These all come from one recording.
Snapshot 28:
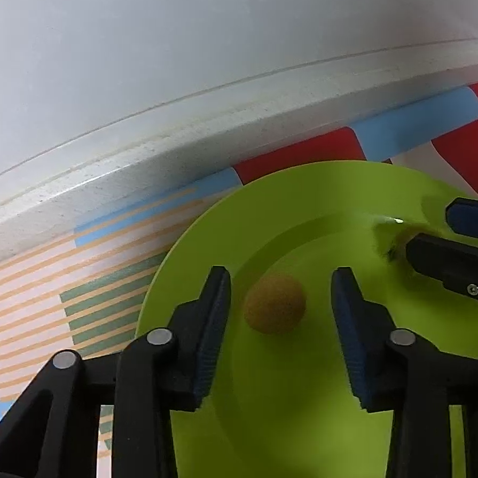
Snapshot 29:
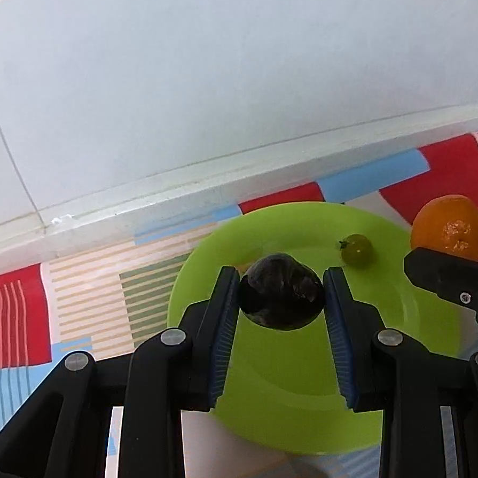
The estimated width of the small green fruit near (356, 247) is 0.028 meters.
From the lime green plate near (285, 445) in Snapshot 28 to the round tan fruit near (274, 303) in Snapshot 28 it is 0.066 meters.
